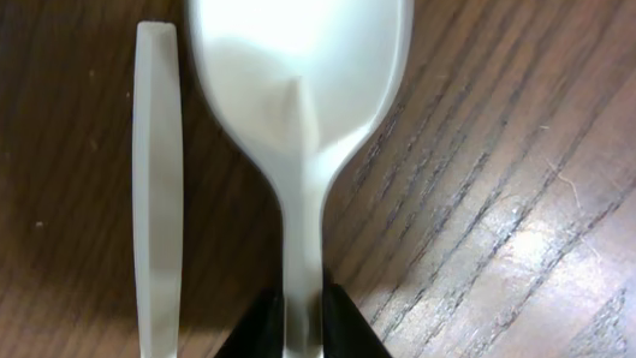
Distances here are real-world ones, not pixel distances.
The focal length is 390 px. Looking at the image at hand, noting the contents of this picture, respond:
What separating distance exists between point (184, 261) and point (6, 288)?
4.9 centimetres

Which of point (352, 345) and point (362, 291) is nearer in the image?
point (352, 345)

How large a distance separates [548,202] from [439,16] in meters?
0.05

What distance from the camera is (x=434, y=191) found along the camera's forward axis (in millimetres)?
90

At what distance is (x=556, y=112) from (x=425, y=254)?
4.2 cm

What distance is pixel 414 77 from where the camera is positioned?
0.08 metres

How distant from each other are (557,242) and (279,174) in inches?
2.61

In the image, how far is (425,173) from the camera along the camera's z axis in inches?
3.49

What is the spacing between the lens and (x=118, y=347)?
10.1cm

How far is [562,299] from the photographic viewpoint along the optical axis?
0.10 m

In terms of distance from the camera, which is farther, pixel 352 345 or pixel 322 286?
pixel 322 286

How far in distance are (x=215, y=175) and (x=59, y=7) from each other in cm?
4.8

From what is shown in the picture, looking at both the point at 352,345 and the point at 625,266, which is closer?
the point at 352,345

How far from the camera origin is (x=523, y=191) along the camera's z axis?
0.295 ft

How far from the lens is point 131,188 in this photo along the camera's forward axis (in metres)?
0.09

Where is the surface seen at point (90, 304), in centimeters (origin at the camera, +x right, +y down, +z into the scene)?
(-5.9, 3.3, 9.7)

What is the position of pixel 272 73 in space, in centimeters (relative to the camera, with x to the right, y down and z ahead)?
(-1.0, -2.2, 8.0)

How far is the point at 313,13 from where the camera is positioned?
0.08m

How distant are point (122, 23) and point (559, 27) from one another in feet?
0.29

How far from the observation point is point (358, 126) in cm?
8.4

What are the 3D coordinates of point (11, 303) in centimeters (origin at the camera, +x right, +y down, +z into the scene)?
(-8.0, 3.3, 9.7)
